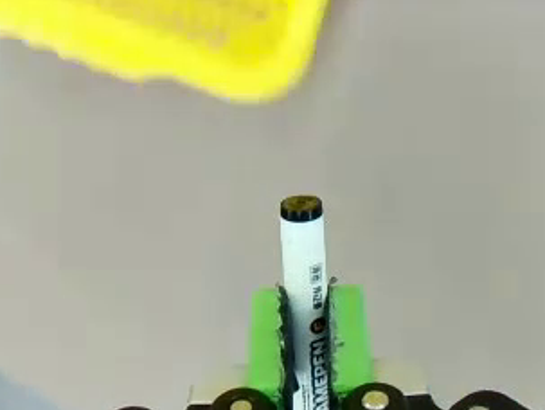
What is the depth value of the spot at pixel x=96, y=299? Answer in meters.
About 0.561 m.
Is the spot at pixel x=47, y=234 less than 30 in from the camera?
Yes
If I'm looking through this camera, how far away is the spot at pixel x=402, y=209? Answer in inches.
Close to 18.5 in.
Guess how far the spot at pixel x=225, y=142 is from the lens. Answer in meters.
0.485 m from the camera.
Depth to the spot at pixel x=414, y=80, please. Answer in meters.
About 0.437 m.
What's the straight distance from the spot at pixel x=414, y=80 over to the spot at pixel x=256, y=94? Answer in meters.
Roughly 0.201 m in a straight line.
